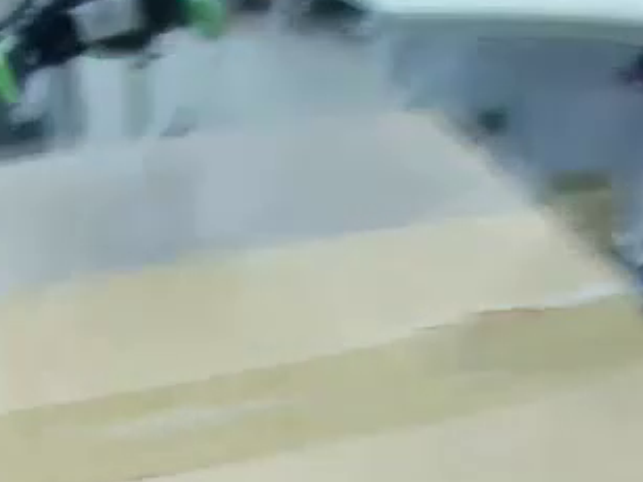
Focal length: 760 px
- In this picture, how far from the camera is the spot at [151, 418]?
- about 29.1 centimetres
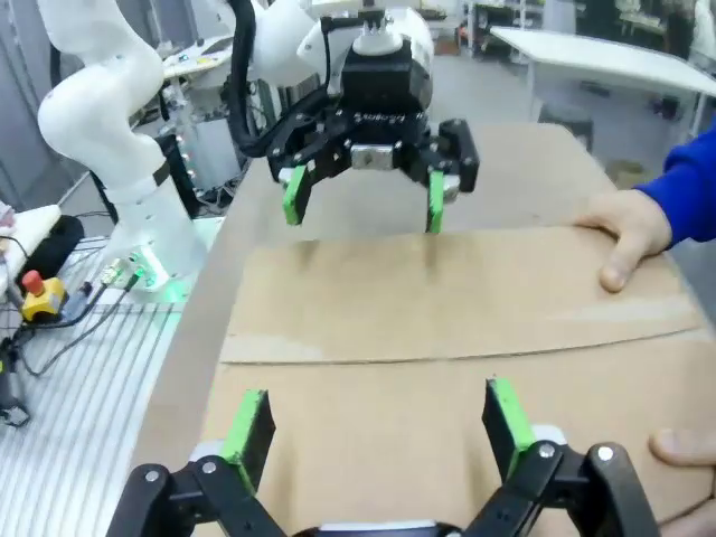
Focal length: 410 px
- In this picture, how far from the camera is the spot at [367, 241]?
- about 31.5 centimetres
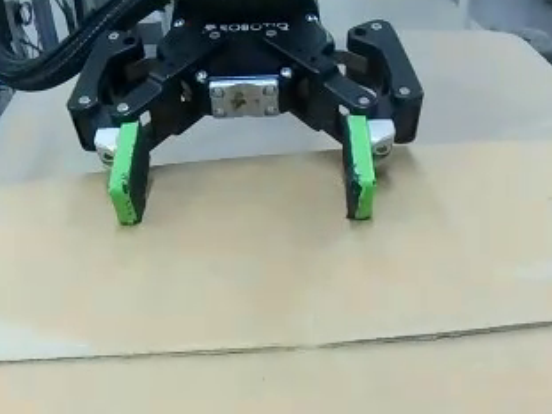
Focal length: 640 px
- In this picture, how far from the camera is the spot at [345, 100]?
- about 26.8 centimetres
